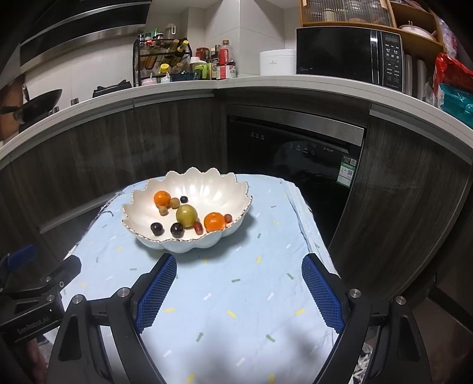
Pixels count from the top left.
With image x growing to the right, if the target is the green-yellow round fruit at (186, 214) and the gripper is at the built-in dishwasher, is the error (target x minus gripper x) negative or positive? Negative
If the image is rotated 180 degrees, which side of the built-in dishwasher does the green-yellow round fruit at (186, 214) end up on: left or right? Right
